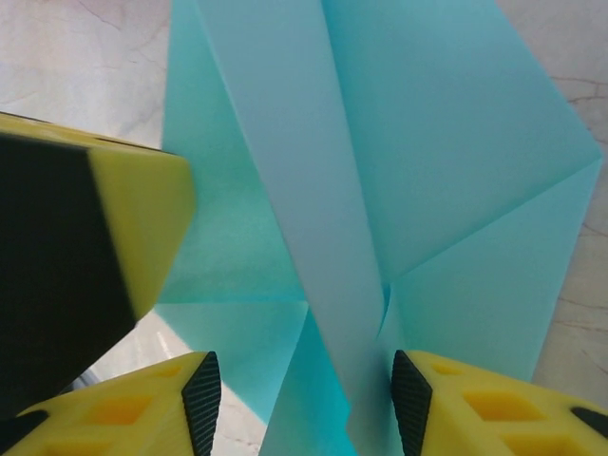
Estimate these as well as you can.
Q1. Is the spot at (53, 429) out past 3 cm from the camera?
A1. Yes

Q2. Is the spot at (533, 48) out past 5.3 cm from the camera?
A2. Yes

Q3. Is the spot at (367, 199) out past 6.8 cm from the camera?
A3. Yes

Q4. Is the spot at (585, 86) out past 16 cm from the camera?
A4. No

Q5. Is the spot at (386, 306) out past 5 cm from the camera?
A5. Yes

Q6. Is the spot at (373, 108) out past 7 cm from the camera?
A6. Yes

